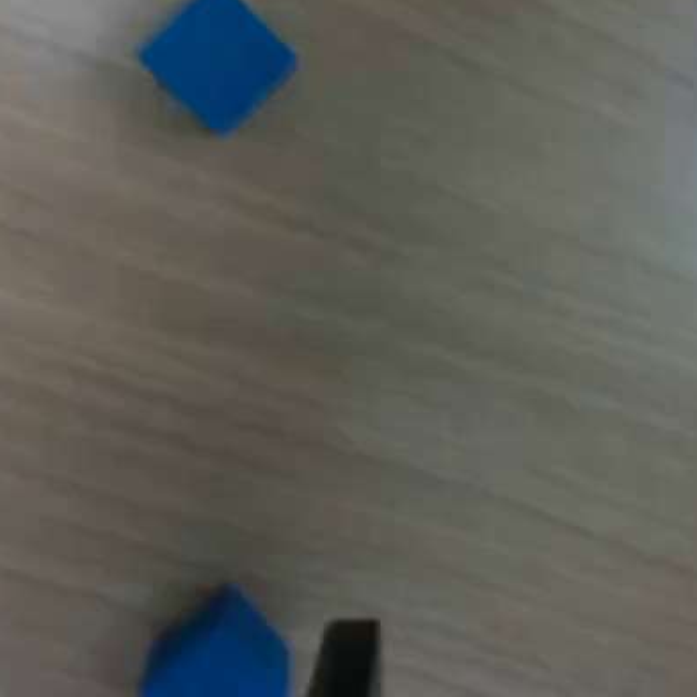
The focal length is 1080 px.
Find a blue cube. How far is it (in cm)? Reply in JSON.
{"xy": [214, 56], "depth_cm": 23.9}
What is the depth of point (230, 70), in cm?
24.0
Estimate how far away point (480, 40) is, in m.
0.27
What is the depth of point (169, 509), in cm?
27.6
